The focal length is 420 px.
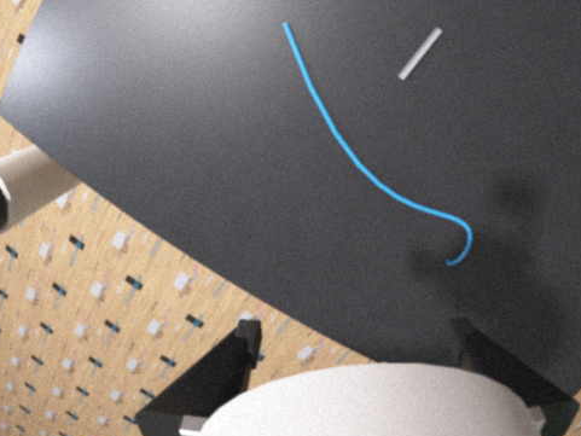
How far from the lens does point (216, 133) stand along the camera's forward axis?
0.409 metres

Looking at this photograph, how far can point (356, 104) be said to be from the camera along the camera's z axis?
0.388 meters

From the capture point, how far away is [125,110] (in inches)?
16.02

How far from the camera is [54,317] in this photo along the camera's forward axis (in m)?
1.518

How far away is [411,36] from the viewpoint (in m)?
0.358

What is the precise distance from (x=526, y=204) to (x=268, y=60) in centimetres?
31.6

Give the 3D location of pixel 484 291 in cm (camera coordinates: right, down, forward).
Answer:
(22.9, 9.2, 45.6)

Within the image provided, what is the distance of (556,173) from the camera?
15.56 inches

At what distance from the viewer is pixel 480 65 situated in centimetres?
36.2

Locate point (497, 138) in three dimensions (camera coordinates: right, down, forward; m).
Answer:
(0.212, -0.080, 0.387)

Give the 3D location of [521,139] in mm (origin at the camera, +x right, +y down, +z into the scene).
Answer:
(241, -80, 385)

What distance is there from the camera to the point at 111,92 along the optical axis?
40.1cm

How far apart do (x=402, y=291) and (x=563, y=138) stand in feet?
0.827

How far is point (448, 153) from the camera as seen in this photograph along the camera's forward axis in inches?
15.68
